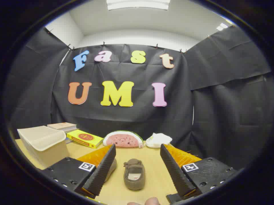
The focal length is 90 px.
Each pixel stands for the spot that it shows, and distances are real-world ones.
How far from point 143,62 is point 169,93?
53.5 centimetres

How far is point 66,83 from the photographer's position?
94.0 cm

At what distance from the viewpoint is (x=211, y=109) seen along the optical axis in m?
0.656

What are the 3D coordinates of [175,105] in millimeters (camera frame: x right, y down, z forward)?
(425, 45, 960)

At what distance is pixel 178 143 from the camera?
878 millimetres

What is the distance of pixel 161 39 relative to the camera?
1113mm

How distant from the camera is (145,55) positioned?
3.462 feet

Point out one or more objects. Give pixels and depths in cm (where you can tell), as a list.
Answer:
- plush watermelon slice [123, 139]: 59.8 cm
- crumpled white cloth [158, 139]: 58.6 cm
- cream plastic storage box [42, 145]
- pale wooden tabletop [153, 182]
- flat yellow box [84, 138]: 55.9 cm
- black cloth wall [222, 113]

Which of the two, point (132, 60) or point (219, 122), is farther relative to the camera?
point (132, 60)

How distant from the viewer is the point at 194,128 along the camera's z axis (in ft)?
2.778

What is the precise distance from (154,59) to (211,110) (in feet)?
3.144

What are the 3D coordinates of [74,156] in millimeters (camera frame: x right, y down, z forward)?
(-365, 350, 336)

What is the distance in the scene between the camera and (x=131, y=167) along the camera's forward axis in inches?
10.62

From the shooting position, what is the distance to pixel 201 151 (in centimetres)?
64.4

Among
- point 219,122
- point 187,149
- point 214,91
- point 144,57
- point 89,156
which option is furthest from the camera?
point 144,57

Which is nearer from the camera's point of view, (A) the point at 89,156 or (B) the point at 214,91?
(A) the point at 89,156

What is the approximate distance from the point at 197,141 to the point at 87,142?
3.411 ft

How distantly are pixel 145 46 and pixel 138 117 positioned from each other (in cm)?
110.3
